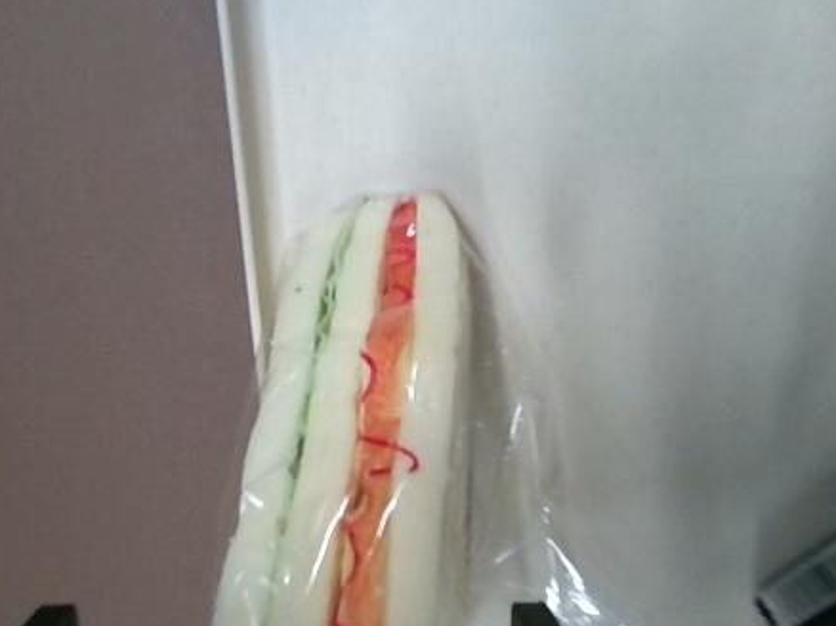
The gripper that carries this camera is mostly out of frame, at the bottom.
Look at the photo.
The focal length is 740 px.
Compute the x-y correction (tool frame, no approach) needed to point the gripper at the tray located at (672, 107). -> Right 9.8 cm, then up 11.5 cm.
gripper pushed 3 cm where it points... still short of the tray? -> Yep.
